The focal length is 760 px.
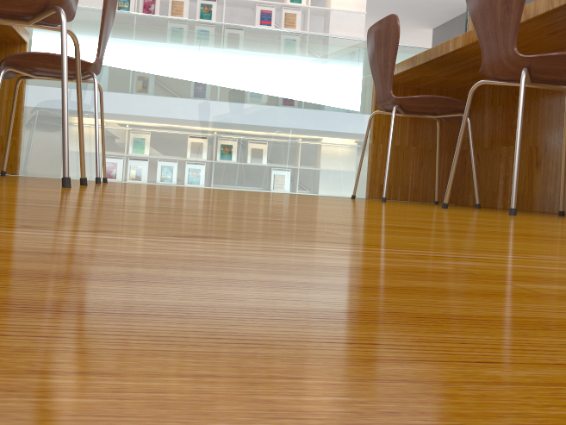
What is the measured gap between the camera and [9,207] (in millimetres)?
584

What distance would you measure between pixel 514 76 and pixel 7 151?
5.80ft

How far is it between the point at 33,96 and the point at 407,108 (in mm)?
1629

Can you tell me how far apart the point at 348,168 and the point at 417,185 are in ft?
1.13

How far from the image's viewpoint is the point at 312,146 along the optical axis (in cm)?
364

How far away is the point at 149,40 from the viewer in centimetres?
342

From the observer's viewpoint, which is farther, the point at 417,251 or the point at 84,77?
the point at 84,77

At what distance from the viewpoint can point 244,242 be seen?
0.39m

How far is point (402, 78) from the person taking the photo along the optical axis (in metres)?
3.45

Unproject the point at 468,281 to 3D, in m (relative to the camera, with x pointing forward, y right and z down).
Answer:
(0.28, 0.07, 0.03)

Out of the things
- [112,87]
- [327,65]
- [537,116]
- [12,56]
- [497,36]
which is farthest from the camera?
[327,65]

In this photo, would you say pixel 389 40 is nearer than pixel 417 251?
No

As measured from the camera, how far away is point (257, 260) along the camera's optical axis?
0.99 feet

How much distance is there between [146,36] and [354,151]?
1118 mm

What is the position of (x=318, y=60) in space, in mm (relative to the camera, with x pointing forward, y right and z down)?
(3623, 169, -726)

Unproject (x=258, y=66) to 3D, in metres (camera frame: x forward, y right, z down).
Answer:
(3.55, -0.11, -0.68)

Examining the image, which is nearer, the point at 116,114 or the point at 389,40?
the point at 389,40

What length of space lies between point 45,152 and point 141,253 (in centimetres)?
320

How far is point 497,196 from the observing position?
3.31m

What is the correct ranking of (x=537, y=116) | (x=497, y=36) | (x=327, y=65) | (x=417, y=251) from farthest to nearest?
1. (x=327, y=65)
2. (x=537, y=116)
3. (x=497, y=36)
4. (x=417, y=251)

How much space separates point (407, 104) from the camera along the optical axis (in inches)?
110

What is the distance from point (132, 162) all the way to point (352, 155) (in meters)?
1.05

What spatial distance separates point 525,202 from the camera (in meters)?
3.07
